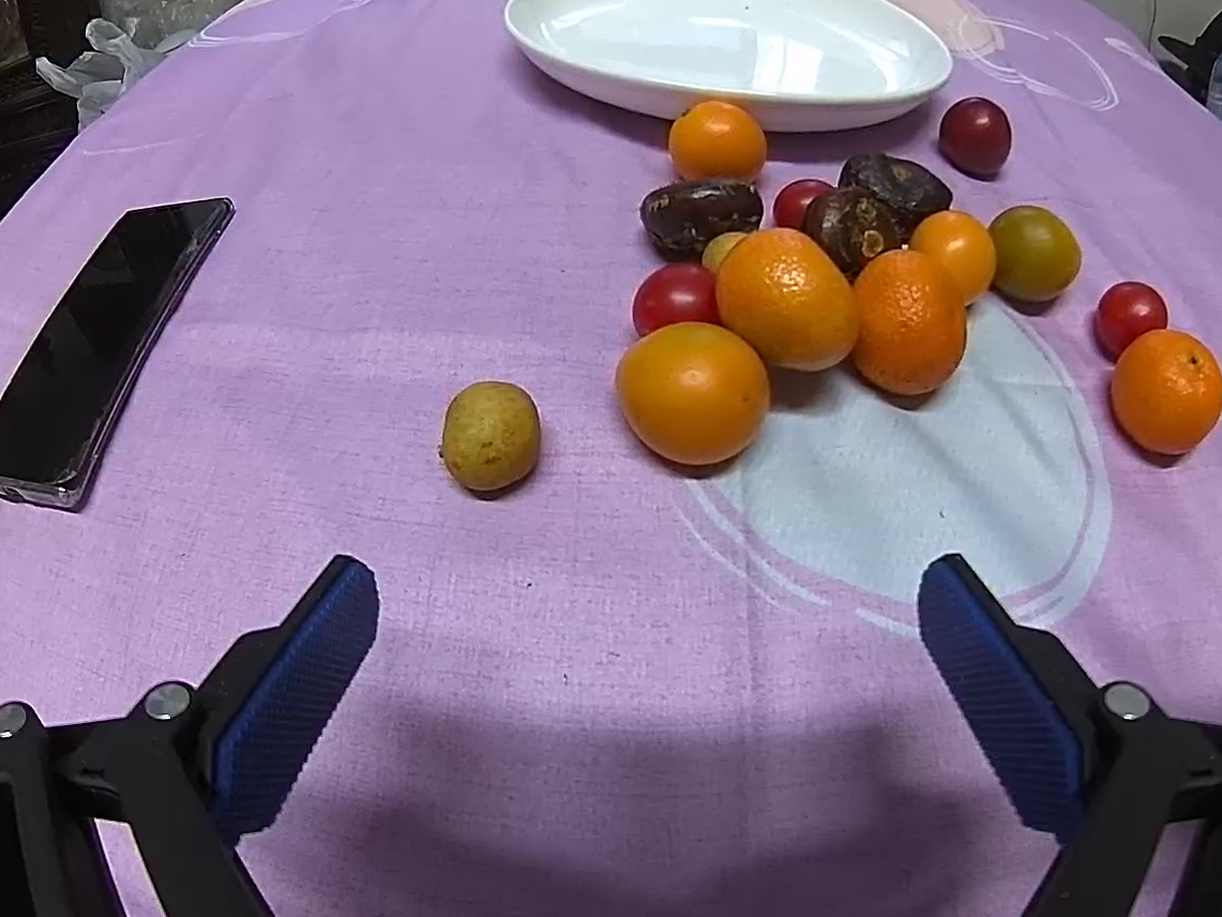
Operator: In image coordinates, is the black phone located right or left of the white oval plate at <652, 34>?
Robot: Left.
Operator: The black phone is the target. Which way does the small yellow fruit at <492, 431> have to move in the image to reach it, right or left?
Robot: Left.
Operator: Assess: is the small yellow fruit at <492, 431> narrow enough for a finger spread of 60mm?
Robot: Yes.
Operator: Using the small yellow fruit at <492, 431> as the baseline, is the white oval plate at <652, 34> closer to the camera or farther from it?
Robot: Farther.
Operator: With respect to the image's vertical axis, is the white oval plate at <652, 34> displaced down or up from the black phone?
Robot: Up.
